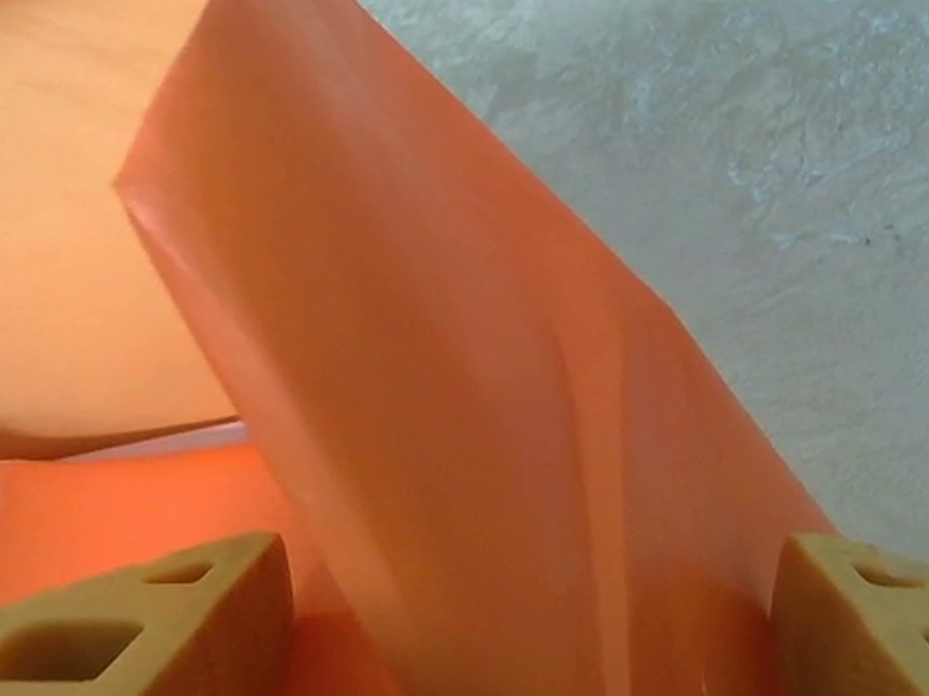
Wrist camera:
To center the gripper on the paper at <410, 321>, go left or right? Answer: Left.
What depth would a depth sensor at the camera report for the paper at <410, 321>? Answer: 7.3 centimeters.
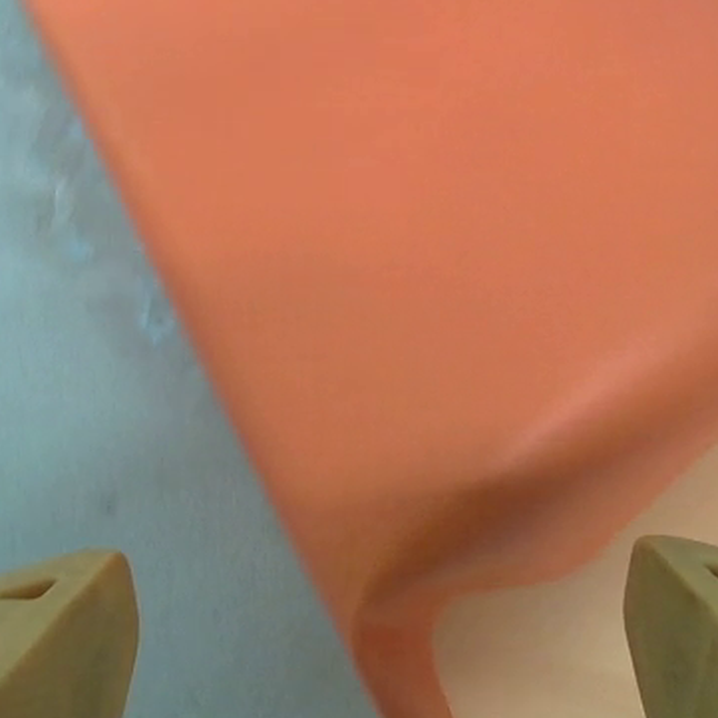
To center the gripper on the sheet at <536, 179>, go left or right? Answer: Right.
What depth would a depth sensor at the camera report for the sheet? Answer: 12.7 centimeters.
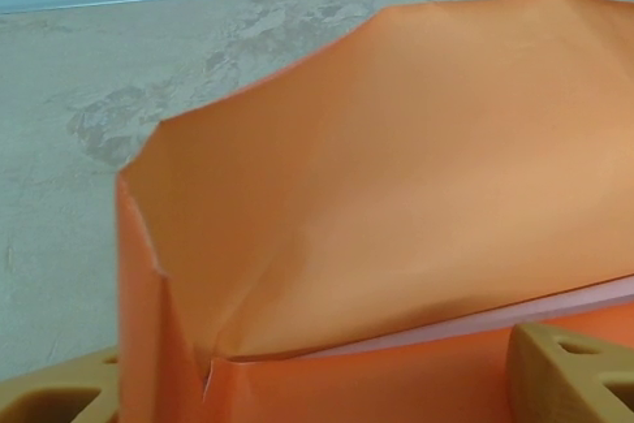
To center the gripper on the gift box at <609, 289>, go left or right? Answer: Right.
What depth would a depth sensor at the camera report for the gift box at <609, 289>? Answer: 10.5 centimeters.
